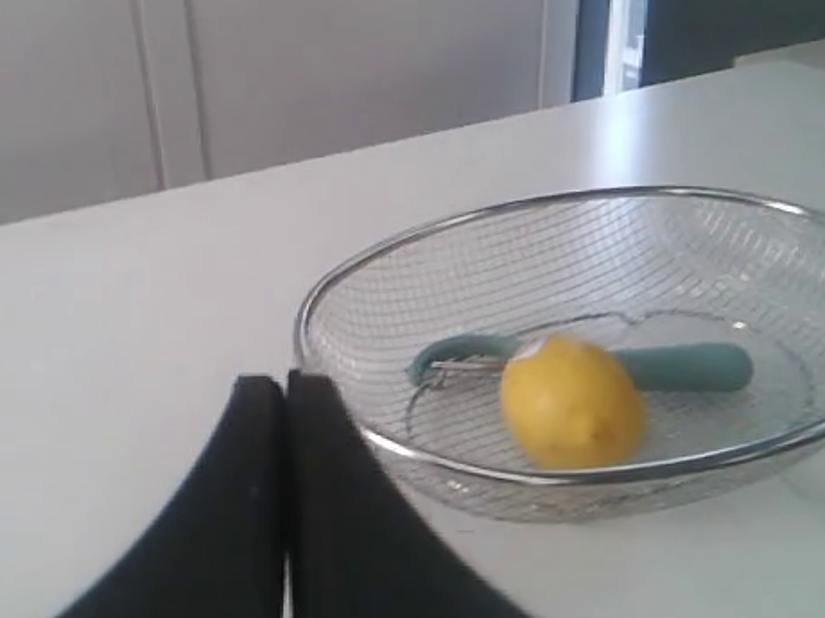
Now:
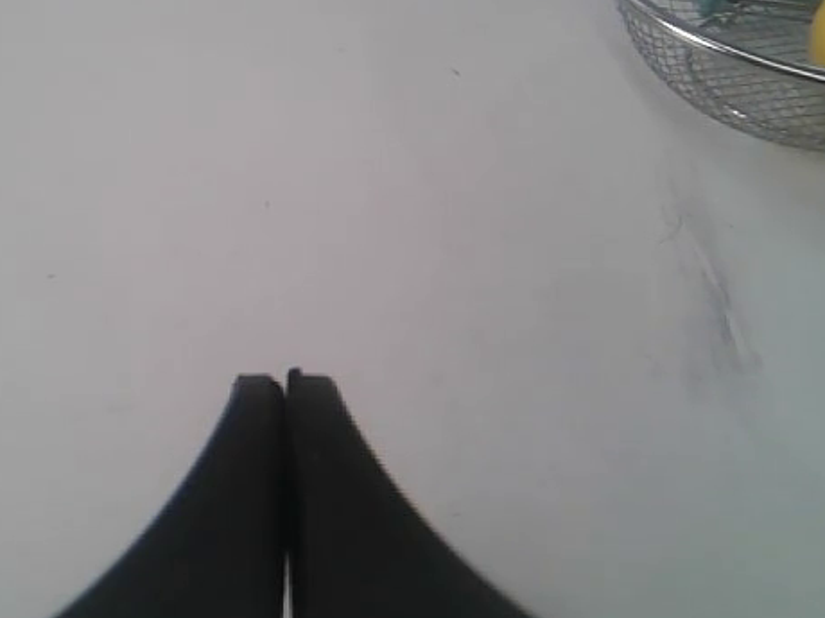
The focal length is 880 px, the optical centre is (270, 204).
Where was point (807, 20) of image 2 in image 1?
[501, 376]
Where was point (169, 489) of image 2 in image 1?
out of view
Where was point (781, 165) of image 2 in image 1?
[504, 538]
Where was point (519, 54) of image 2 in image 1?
hidden
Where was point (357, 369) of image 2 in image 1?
out of view
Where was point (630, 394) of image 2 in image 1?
out of view
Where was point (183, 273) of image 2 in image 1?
out of view
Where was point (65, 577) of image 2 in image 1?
out of view
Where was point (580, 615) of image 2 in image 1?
out of view
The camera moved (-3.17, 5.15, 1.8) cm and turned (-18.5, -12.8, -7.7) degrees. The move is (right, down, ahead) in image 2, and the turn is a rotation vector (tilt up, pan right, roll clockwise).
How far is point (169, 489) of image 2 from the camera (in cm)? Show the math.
Match in image 1: out of view, so can't triangulate
Depth by eye ≈ 25.9 cm
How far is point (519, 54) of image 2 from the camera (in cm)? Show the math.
Match in image 1: hidden, so can't triangulate
Depth by eye ≈ 42.3 cm
